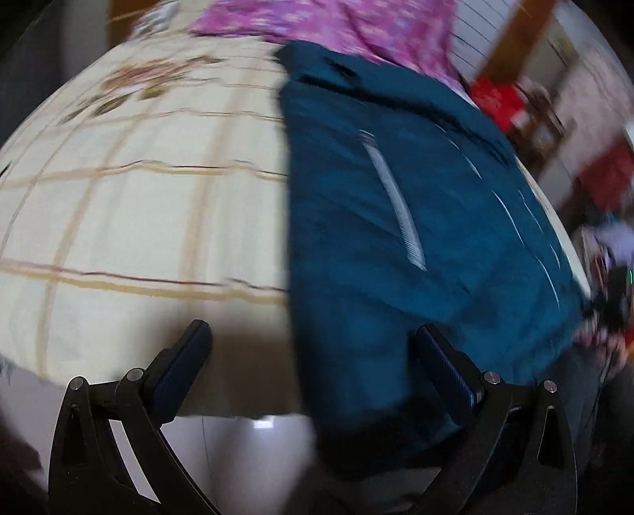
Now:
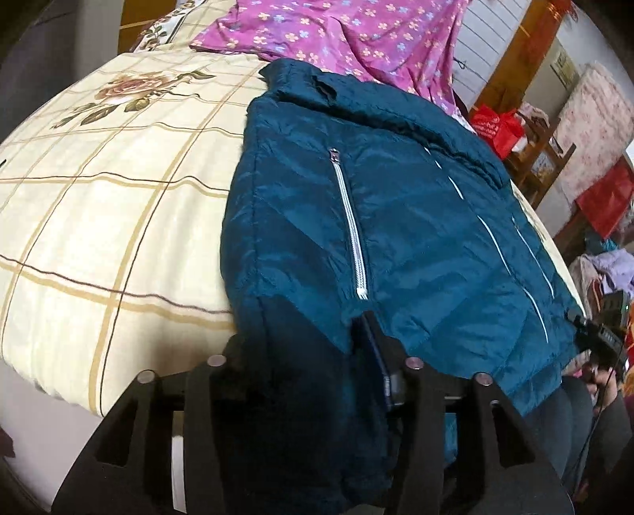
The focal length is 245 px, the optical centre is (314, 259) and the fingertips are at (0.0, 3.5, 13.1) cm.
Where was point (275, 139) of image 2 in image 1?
[316, 123]
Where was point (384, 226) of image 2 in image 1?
[426, 205]
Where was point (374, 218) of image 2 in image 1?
[417, 199]
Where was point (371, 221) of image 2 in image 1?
[415, 202]
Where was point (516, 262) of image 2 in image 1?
[529, 236]
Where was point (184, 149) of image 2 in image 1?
[222, 134]
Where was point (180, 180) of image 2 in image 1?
[229, 165]
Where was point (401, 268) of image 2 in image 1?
[443, 243]
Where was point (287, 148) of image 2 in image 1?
[328, 133]
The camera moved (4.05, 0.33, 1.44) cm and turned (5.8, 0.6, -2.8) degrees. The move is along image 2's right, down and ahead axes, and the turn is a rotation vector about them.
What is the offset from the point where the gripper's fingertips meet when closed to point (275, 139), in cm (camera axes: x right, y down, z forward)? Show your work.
Same point in image 1: (316, 123)
Lens distortion: too large to triangulate
Depth by eye: about 19.7 cm
Right of the camera: about -3.5 cm
Down from the camera: about -10.7 cm
Offset = (right, down, depth) - fingertips = (-3.5, -10.7, 19.7) - (0.0, 3.5, 13.1) = (-3.5, -14.2, 6.6) cm
Would the fingertips close on that exact spot? no
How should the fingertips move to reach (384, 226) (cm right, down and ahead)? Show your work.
Same point in image 1: (426, 205)
Lens distortion: too large to triangulate
Depth by eye: about 17.8 cm
Right of the camera: about 5.3 cm
Down from the camera: about -2.5 cm
Offset = (right, down, depth) - fingertips = (5.3, -2.5, 17.8) - (0.0, 3.5, 13.1) = (5.3, -6.0, 4.7) cm
Would the fingertips close on that exact spot? no
